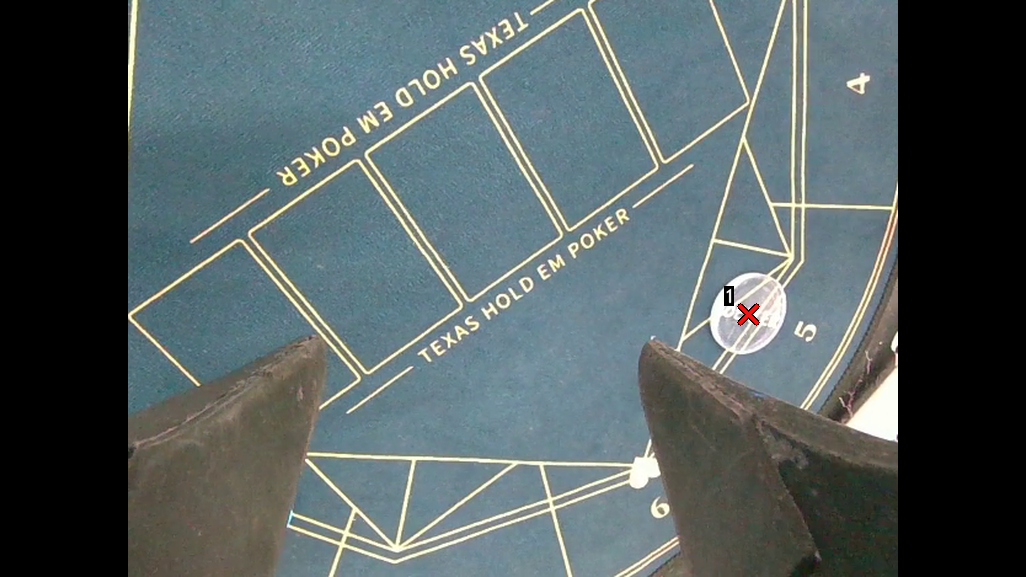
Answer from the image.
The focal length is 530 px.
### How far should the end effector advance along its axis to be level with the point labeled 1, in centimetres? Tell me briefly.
10.8 cm forward.

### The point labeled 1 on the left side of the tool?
no

